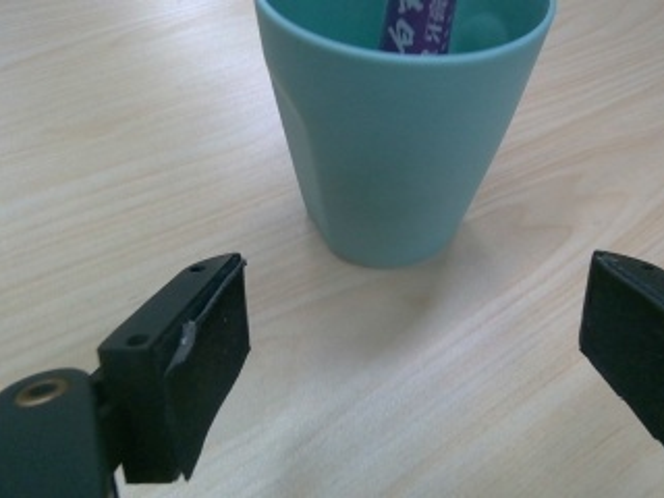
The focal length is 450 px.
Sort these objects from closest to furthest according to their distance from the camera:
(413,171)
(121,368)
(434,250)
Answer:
(121,368), (413,171), (434,250)

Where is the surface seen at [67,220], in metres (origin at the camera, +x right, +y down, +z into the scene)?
(-0.116, -0.012, 0.209)

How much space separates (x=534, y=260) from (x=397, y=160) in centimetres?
9.8

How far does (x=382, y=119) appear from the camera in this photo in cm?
11.7

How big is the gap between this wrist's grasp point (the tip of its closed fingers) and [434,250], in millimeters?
81

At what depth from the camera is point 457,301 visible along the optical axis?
0.592 feet

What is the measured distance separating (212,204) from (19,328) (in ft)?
0.286

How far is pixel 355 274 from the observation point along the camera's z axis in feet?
0.619

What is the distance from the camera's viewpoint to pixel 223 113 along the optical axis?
251 mm

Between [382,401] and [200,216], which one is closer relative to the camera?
[382,401]

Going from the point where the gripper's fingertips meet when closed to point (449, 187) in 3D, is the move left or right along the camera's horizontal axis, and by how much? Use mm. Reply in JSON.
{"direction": "right", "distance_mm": 19}

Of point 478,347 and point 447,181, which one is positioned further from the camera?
point 478,347

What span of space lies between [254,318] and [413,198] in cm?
7.9

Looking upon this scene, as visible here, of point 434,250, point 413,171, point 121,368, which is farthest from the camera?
point 434,250

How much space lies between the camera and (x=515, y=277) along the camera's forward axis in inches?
7.34

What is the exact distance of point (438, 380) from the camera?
0.533 ft

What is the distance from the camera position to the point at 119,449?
0.069 m

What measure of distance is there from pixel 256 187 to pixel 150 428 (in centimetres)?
16.0

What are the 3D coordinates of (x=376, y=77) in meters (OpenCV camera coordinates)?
(0.011, -0.041, 0.107)

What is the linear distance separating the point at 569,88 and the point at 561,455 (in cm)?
21.5

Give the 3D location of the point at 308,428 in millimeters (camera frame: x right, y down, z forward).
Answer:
(-8, 61, 155)

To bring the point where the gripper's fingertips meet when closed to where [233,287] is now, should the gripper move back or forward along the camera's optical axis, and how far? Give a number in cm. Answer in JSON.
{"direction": "back", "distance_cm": 2.1}

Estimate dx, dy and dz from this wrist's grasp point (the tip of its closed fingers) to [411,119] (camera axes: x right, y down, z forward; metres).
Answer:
(0.001, -0.041, 0.004)

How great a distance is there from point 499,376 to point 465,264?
0.163 ft

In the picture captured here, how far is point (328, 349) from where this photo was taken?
0.170 metres

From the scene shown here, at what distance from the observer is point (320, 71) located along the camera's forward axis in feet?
0.369

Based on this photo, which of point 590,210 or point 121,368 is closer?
point 121,368
